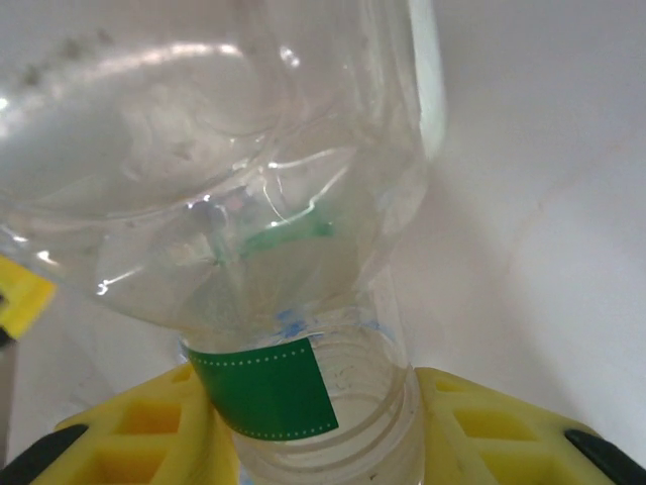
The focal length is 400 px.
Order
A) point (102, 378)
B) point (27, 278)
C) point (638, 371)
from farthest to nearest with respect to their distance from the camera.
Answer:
1. point (102, 378)
2. point (638, 371)
3. point (27, 278)

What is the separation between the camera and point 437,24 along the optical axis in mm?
455

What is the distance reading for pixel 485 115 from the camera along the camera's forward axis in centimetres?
41.3

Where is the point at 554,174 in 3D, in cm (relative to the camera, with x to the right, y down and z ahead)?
(22.2, -6.5, 37.5)

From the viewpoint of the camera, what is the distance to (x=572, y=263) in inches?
13.99

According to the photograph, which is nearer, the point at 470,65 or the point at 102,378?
the point at 470,65

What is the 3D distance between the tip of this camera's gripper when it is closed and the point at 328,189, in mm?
164

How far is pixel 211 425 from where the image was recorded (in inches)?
2.61

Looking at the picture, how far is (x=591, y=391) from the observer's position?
33.2 centimetres

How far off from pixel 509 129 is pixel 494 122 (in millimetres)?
17

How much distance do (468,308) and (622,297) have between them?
12.5 cm

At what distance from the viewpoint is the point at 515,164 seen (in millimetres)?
392

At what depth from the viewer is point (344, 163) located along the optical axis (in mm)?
247

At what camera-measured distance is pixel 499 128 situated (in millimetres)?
404

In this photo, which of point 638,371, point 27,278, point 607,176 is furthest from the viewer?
point 607,176

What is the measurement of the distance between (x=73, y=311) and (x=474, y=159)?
635 mm

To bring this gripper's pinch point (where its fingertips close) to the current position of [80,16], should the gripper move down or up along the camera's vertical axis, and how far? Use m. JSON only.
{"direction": "up", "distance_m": 0.159}

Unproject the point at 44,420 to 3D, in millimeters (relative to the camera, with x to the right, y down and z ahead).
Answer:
(-433, 279, 615)

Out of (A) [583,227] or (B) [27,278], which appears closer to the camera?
(B) [27,278]

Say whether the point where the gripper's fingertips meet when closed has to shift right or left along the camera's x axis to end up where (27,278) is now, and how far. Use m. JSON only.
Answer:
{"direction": "left", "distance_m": 0.213}

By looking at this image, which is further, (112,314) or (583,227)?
(112,314)

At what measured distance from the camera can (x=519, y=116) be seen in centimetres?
39.9

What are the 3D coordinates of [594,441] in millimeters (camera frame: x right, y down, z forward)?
(43, 31, 61)

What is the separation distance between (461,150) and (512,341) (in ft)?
0.648

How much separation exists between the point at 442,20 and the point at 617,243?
303 millimetres

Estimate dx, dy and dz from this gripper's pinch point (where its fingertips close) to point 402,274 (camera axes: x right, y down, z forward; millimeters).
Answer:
(84, 0, 325)

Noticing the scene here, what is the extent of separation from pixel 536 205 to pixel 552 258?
52 millimetres
